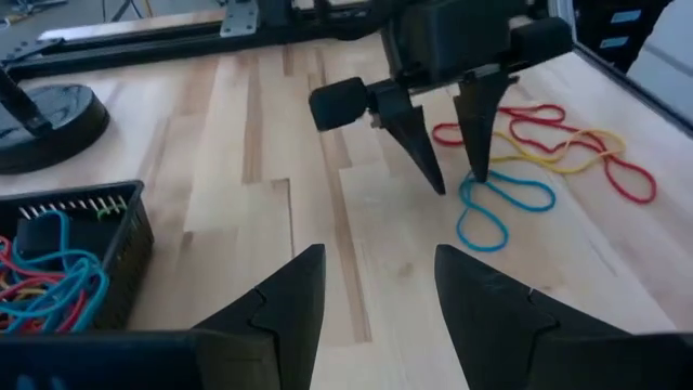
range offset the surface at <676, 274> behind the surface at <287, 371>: 16.1 cm
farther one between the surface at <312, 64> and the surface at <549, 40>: the surface at <312, 64>
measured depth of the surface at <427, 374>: 19.6 cm
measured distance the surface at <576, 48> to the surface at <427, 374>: 44.6 cm
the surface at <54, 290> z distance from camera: 18.3 cm
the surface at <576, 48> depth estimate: 43.7 cm
